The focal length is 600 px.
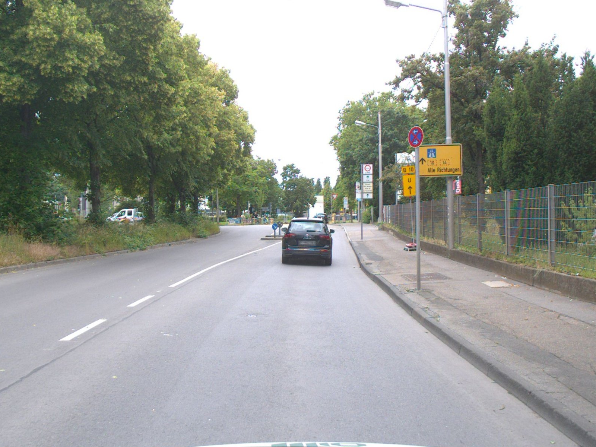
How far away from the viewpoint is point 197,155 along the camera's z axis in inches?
1370

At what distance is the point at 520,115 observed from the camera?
14.8 meters

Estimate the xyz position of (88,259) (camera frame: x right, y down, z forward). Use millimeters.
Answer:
(-7559, 1239, 21602)

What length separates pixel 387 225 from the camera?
44813 mm

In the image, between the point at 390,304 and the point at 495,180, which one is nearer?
the point at 390,304

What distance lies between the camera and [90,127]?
2854 centimetres

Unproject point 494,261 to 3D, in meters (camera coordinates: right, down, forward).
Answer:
(4.85, 0.89, 14.96)

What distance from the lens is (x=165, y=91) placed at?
2151 cm

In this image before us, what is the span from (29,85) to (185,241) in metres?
19.2

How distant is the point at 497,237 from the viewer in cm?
1535

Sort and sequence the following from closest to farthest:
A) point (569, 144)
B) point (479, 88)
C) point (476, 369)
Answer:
point (476, 369) < point (569, 144) < point (479, 88)

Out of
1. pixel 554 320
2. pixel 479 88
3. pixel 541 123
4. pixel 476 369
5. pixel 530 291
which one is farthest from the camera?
pixel 479 88

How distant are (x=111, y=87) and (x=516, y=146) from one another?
13.0m

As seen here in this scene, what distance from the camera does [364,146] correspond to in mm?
63351

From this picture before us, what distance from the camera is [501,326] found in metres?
8.19

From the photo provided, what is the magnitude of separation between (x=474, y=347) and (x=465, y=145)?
18.4 m

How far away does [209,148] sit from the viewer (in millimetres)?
35989

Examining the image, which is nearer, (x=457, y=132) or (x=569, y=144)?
(x=569, y=144)

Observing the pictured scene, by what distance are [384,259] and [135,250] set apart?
1152 cm

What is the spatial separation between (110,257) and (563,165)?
1643cm

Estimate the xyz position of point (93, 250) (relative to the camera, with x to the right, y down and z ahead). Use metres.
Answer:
(-7.79, 0.99, 22.73)

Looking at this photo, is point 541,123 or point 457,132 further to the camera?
point 457,132

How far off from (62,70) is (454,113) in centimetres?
1385
